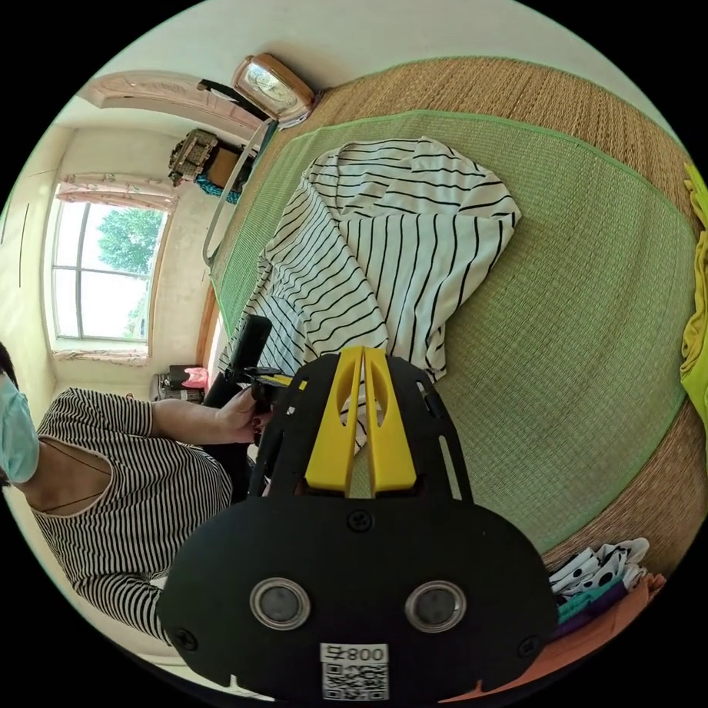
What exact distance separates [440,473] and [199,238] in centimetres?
347.1

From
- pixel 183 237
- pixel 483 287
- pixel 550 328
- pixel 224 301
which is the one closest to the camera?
pixel 550 328

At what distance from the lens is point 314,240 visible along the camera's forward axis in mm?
380

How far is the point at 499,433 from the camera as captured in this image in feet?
0.59

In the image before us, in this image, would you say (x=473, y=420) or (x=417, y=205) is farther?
(x=417, y=205)

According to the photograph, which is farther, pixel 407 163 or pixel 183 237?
pixel 183 237

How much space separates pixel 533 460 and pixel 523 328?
0.13 metres

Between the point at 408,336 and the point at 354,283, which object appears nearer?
the point at 408,336

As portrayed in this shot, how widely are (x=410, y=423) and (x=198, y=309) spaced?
3808 mm

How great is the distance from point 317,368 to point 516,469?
224 mm

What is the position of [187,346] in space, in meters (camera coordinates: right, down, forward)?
(-2.882, -0.128, 3.062)

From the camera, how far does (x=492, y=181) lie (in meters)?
0.16

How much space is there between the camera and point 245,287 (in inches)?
25.38

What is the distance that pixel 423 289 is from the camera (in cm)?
22.9

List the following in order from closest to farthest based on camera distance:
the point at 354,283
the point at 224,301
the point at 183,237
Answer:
the point at 354,283 → the point at 224,301 → the point at 183,237

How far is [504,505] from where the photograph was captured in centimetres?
16.4

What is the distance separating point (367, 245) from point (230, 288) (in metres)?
0.71

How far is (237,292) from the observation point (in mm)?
696

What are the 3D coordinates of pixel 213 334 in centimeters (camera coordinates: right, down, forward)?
(-231.3, -32.3, 309.0)

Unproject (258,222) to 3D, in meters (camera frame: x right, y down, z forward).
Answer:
(-0.336, -0.456, 0.626)

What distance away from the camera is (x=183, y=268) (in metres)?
2.34

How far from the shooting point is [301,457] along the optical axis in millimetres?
64

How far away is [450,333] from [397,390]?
161mm
